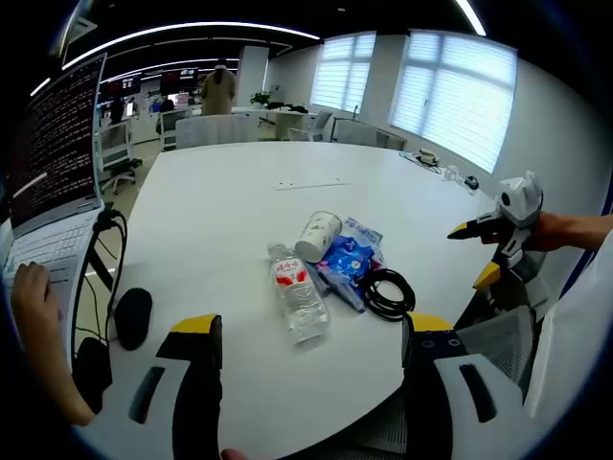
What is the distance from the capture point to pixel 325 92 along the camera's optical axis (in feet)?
12.03

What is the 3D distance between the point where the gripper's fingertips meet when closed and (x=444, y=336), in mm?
85

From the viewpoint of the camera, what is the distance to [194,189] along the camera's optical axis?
523 millimetres

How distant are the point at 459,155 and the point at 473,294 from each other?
2.39m

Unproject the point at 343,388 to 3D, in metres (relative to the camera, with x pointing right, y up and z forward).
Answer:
(0.039, -0.204, 0.197)

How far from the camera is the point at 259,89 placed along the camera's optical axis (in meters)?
4.65

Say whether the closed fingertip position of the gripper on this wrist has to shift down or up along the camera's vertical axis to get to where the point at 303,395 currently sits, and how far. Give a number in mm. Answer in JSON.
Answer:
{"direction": "down", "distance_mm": 152}

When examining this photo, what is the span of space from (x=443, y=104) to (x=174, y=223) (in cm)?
300.1

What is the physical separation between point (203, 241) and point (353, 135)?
5.843ft

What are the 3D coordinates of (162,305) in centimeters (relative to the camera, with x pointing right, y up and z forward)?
(-23.4, -11.9, 23.4)

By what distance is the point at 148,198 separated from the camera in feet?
1.47

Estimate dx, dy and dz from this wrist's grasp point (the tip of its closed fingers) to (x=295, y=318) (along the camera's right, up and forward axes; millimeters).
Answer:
(-21, -73, 133)

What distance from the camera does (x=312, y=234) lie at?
13.40 inches

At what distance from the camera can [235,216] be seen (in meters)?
0.45

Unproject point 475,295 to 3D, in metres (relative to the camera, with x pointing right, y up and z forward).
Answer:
(0.399, -0.164, 0.355)

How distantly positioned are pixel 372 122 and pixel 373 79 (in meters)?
0.83

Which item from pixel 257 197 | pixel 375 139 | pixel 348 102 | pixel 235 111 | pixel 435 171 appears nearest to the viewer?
pixel 257 197

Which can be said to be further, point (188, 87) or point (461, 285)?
point (188, 87)

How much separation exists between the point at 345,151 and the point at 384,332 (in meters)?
1.08

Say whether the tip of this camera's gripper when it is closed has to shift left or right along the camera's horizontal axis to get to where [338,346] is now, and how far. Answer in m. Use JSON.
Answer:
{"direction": "right", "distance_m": 0.039}

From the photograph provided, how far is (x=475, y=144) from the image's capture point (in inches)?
66.85

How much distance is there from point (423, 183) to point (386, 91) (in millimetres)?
2535

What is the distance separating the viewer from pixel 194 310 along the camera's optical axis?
248mm

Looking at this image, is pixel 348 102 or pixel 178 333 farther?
pixel 348 102

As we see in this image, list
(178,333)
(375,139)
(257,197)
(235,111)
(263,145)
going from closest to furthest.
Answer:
(178,333), (257,197), (263,145), (375,139), (235,111)

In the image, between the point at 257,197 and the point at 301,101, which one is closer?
the point at 257,197

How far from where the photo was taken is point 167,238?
0.35 meters
